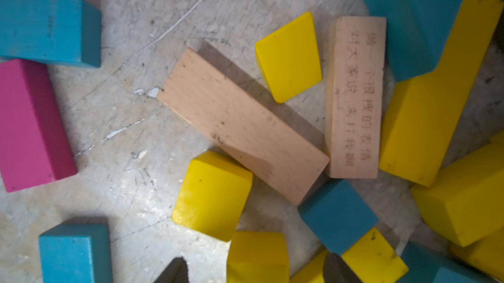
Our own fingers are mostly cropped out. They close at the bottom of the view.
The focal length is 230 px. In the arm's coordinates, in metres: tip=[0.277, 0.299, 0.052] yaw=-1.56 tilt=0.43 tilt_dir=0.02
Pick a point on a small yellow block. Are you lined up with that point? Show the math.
Small yellow block: at (256, 276)
Where the gripper would land: (254, 257)
Gap right in the picture ~ 0.001 m
Gap up in the picture ~ -0.007 m
Picture right, in the arm's axes = (cos(yaw), sin(yaw)) = (cos(-1.56), sin(-1.56)) = (0.011, -1.000)
Picture up, in the arm's axes = (-sin(yaw), cos(yaw)) = (1.000, 0.011)
Move = gap right * picture right + gap up * picture up = 0.001 * (0.011, -1.000) + (-0.007) * (1.000, 0.011) = (-0.007, -0.001) m
Goal = tip + move = (0.277, 0.299) + (-0.007, -0.001) = (0.270, 0.298) m
Distance to move = sqrt((-0.007)**2 + (-0.001)**2) = 0.007 m
Lined up (within 0.02 m)? 0.007 < 0.02, so yes
